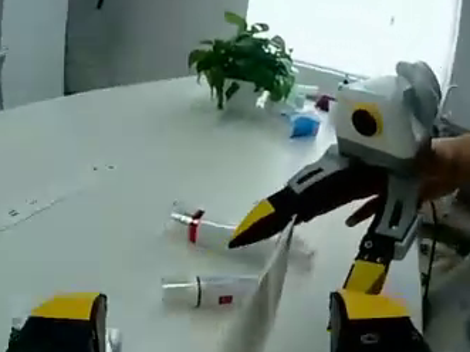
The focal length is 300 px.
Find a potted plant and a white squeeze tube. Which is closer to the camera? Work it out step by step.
Potted plant: pixel (243, 66), depth ~ 95.0 cm
White squeeze tube: pixel (246, 335), depth ~ 15.7 cm
Compare the depths: 15.7 < 95.0
Closer: white squeeze tube
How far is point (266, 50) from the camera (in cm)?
96.7
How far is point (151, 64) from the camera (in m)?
2.964
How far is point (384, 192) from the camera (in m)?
0.216
